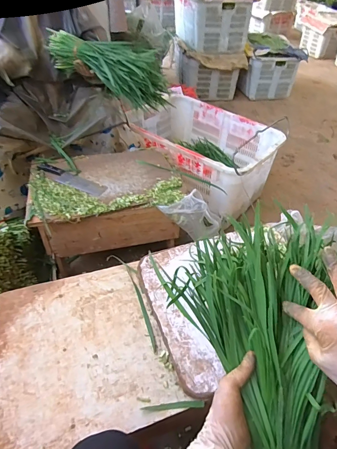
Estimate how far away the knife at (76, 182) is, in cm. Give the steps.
Edges: (37, 167), (104, 193)
Physical size across the view ~ 24.9 cm
Size in the image = sqrt((104 - 37)**2 + (193 - 167)**2) = 72 px
Focal length ~ 320 px
Depth = focal length * physical size / size in the image = 320 * 24.9 / 72 = 110.7 cm
